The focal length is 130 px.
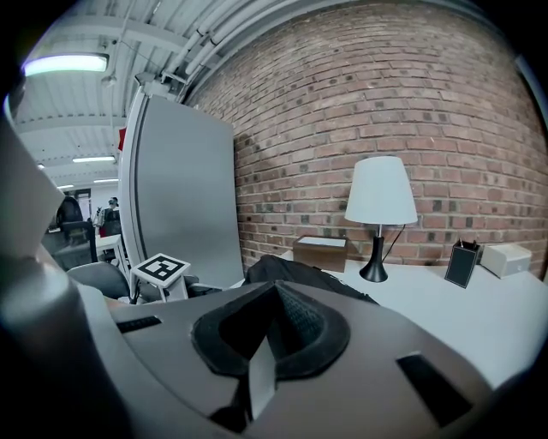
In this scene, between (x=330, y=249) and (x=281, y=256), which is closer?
(x=330, y=249)

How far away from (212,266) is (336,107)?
97.8 cm

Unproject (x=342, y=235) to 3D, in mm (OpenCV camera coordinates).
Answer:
(284, 74, 513)

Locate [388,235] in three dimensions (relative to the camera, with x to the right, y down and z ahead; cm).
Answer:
(43.9, 6.8, 40.7)

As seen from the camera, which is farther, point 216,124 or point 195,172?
point 216,124

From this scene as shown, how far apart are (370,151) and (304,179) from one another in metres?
0.302

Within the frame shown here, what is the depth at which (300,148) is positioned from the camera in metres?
0.557

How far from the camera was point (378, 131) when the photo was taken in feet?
1.201

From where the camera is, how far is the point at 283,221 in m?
0.667

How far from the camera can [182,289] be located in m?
0.129

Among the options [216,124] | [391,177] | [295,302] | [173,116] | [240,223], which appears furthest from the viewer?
[240,223]

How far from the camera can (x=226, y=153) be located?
0.671m

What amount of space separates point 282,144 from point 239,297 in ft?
2.241

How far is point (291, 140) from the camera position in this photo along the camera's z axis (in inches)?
22.67

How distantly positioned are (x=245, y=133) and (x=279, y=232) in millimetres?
659

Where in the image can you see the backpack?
[300,273]

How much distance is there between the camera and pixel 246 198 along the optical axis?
0.797m

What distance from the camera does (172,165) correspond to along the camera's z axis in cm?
43.4
